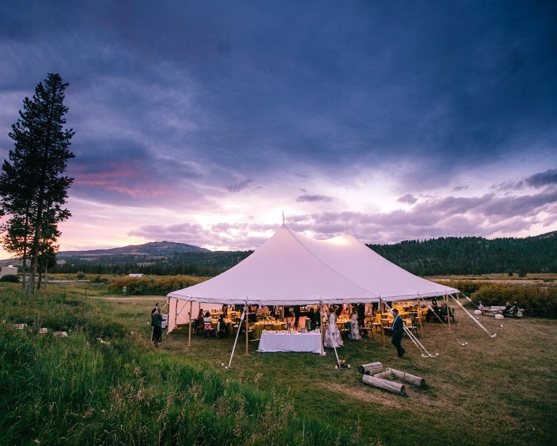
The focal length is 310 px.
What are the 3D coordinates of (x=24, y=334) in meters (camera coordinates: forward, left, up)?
(5.39, 4.41, -1.93)

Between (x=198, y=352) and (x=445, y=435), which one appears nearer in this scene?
(x=445, y=435)

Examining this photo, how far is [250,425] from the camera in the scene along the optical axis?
3.51 metres

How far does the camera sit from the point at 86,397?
3516 millimetres

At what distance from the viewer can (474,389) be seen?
21.9 ft

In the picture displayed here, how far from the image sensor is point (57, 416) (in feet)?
9.93

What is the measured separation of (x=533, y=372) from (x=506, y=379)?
1163mm

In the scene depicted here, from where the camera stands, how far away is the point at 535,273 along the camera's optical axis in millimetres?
62219

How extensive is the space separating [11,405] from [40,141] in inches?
730

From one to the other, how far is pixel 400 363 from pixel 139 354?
6737 mm

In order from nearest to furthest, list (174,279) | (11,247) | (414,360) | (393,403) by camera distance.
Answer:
1. (393,403)
2. (414,360)
3. (11,247)
4. (174,279)

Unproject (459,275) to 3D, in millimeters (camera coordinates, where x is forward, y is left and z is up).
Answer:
(66812, -39088, -11348)

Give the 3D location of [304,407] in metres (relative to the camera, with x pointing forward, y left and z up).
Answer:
(5.60, -0.48, -3.34)

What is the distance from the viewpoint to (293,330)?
1076 cm

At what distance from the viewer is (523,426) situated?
5.05 m

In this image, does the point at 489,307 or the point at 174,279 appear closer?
the point at 489,307

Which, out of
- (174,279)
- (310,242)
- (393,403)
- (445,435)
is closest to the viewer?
(445,435)

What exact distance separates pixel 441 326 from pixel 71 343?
14662 mm

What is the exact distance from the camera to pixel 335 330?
10.2 m

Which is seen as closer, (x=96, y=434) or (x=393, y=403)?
(x=96, y=434)

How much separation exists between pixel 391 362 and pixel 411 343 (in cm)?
309

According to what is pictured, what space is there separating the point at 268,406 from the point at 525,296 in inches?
776

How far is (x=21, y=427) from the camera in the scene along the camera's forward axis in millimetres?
2766
